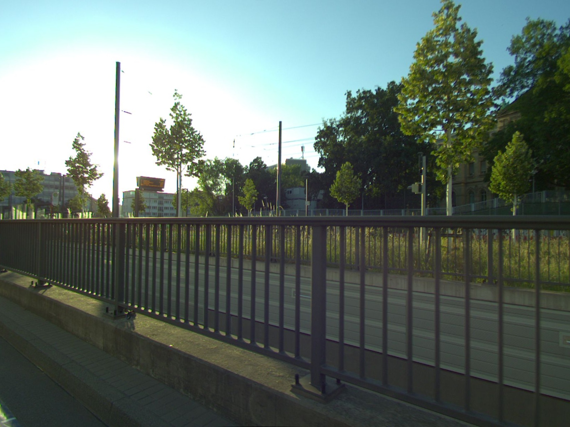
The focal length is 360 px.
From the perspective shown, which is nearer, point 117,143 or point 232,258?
point 232,258

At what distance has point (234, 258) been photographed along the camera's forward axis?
32.9 ft

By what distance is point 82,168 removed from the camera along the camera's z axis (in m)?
20.6

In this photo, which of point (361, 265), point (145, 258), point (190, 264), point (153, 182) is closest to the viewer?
point (361, 265)

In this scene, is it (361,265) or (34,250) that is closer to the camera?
(34,250)

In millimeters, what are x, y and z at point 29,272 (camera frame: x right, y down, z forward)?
(-15622, 3478, 20749)

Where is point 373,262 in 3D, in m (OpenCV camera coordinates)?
(2.05, 1.10, 8.44)

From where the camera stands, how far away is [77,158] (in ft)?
68.9

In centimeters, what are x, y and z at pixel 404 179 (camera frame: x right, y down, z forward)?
(1681, -466, 5137)

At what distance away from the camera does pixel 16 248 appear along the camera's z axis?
233 inches

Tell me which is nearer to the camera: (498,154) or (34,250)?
(34,250)

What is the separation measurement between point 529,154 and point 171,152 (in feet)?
58.1

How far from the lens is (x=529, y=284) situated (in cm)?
674

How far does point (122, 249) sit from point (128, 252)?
1.36 feet

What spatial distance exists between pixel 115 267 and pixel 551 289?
13.6 meters

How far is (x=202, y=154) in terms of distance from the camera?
1473 centimetres

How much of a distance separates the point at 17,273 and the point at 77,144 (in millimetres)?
16426

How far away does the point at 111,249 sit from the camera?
14.3 metres

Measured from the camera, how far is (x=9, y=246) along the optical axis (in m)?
6.00

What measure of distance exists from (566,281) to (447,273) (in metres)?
2.07

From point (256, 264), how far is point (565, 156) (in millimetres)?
30554

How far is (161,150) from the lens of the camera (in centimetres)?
1394

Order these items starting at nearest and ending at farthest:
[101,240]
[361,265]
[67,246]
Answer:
[101,240] → [67,246] → [361,265]
